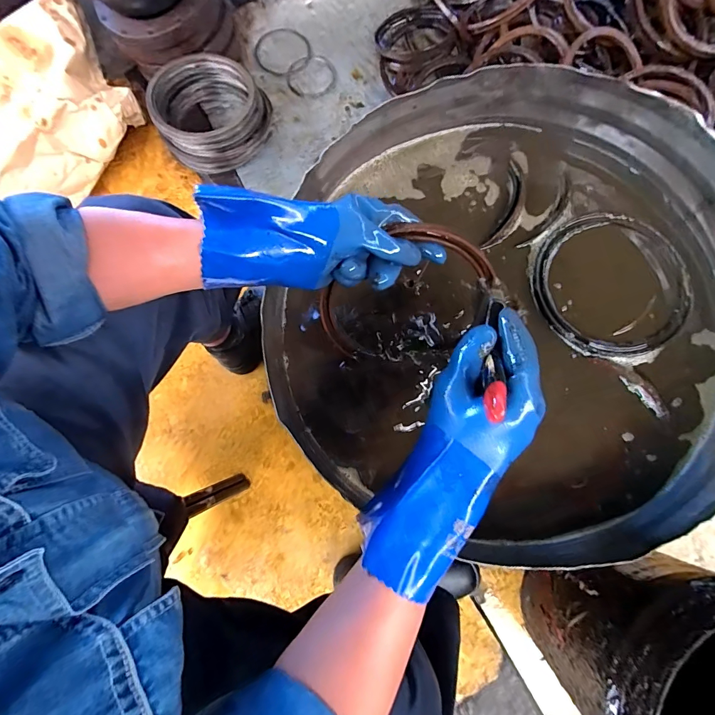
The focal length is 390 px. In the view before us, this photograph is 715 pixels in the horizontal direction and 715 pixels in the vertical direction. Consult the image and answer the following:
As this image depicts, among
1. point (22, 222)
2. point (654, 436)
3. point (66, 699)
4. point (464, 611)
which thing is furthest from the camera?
point (464, 611)

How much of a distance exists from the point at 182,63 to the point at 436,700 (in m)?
1.082

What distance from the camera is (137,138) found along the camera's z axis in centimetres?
88.6

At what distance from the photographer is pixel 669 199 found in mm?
520

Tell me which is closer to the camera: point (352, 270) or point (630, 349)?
point (352, 270)

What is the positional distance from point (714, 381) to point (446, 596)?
44.0cm

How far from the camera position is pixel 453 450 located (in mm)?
298

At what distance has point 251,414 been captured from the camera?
792 mm

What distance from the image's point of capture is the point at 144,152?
2.930ft

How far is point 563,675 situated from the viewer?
0.536 m

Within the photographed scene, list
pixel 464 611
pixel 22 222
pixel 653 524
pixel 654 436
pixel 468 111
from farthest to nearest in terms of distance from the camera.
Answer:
pixel 464 611
pixel 468 111
pixel 654 436
pixel 653 524
pixel 22 222

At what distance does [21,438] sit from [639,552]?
0.529 metres

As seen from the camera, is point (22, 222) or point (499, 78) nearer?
point (22, 222)

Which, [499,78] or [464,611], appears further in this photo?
[464,611]

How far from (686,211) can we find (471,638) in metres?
0.741

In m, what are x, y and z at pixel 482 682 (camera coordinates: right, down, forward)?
(0.212, 0.552, 0.658)

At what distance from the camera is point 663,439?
0.462 meters

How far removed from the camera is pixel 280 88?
2.906 ft

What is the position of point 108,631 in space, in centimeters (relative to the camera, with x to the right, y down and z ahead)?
(-12.7, 14.0, 19.7)

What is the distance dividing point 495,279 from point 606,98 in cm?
29.5

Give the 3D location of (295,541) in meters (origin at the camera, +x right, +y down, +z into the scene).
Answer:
(-0.118, 0.350, 0.738)

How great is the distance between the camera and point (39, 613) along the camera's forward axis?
18.7cm

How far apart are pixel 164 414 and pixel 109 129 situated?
1.983ft
